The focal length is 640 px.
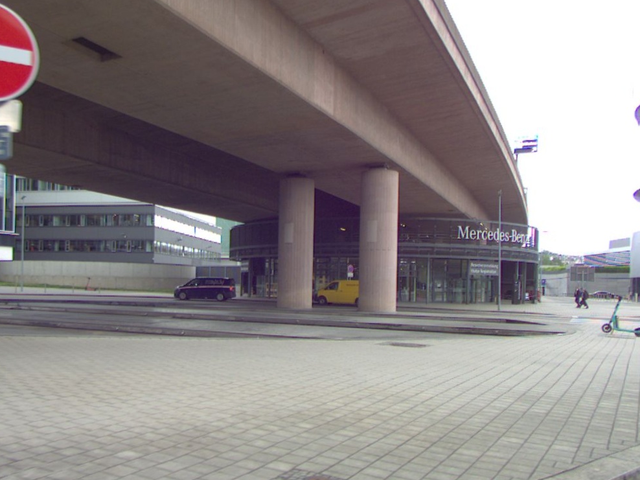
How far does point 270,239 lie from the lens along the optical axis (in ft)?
200

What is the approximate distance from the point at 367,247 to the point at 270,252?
2699 centimetres

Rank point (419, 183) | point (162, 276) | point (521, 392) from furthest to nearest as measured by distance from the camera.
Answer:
point (162, 276) → point (419, 183) → point (521, 392)

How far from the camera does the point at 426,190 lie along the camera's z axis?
152 feet

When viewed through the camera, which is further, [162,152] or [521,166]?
[521,166]

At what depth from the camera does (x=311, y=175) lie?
39106mm

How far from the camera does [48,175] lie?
1515 inches

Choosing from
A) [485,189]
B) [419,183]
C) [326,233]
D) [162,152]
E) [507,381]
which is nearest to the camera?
[507,381]

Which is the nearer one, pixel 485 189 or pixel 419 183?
pixel 419 183

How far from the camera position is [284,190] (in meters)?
36.7

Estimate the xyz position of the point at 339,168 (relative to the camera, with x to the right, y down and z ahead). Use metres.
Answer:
(1.01, -3.89, 37.53)

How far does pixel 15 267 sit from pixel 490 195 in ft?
162

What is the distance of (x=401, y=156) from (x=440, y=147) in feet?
30.2

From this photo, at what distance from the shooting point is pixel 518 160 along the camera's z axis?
56118 mm

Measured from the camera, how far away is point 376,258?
3450cm

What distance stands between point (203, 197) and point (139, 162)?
10.9 metres

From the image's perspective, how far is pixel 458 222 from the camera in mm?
69644

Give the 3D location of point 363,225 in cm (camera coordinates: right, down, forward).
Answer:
(224, -74, 3509)

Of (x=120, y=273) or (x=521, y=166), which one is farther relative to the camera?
(x=120, y=273)

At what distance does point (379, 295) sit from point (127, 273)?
38.4 m

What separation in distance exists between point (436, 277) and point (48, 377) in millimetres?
56067

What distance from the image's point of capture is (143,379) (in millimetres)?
7236

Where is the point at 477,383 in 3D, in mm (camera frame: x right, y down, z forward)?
(1979, 1771, 8521)
